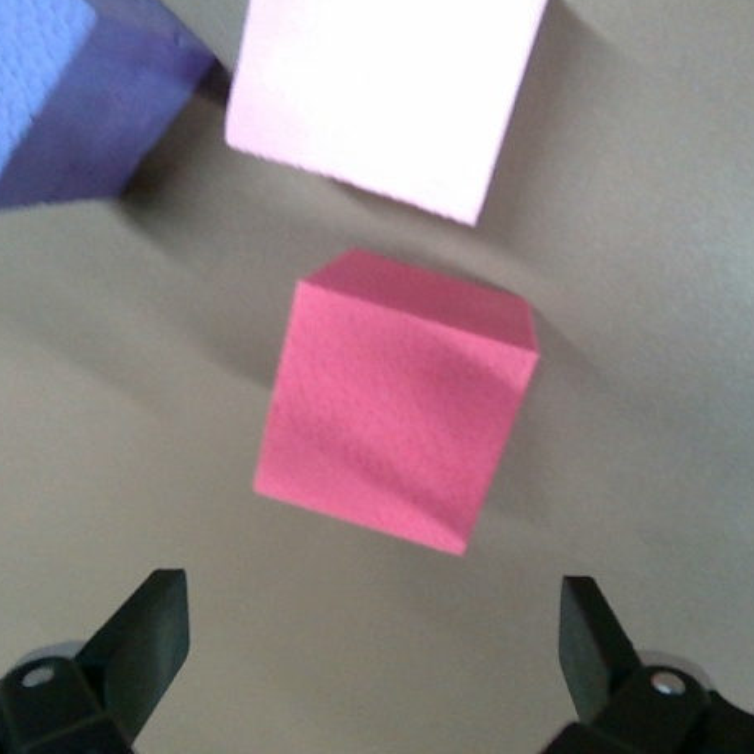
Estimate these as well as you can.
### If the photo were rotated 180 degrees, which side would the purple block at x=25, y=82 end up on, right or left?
right

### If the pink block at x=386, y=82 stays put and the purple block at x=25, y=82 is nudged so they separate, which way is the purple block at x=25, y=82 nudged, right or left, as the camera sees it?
left

